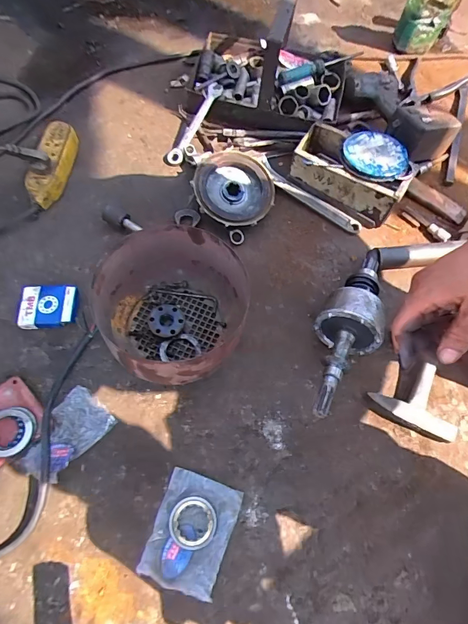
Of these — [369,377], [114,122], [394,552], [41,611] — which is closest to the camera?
[41,611]

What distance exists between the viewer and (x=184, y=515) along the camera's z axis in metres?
0.507

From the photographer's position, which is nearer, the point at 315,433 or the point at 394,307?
the point at 315,433

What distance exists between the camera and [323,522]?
518 mm

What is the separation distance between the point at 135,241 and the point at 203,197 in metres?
0.177

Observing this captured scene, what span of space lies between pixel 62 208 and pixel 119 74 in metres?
0.389

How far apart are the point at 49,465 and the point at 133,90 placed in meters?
0.775

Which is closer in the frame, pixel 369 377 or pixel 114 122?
pixel 369 377

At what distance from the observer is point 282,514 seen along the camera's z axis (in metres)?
0.519

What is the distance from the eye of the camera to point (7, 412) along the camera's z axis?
540mm

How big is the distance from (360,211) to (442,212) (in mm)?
169

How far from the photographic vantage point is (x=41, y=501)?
0.489m

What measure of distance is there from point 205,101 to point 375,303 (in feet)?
1.695

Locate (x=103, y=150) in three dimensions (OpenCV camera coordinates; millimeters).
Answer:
(-260, -322, 778)

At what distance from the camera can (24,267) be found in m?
0.650

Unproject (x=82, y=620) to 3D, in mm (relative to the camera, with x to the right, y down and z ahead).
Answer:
(-179, 362, 460)

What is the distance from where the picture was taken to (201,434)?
0.561 metres

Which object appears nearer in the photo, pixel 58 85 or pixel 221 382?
pixel 221 382

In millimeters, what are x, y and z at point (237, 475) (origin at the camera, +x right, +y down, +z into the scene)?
(5, 224, 537)

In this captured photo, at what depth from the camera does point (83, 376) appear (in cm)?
58.5

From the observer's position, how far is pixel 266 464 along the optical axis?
544 mm

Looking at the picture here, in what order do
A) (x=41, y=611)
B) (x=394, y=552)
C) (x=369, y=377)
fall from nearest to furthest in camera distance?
(x=41, y=611) < (x=394, y=552) < (x=369, y=377)

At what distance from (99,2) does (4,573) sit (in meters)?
1.231
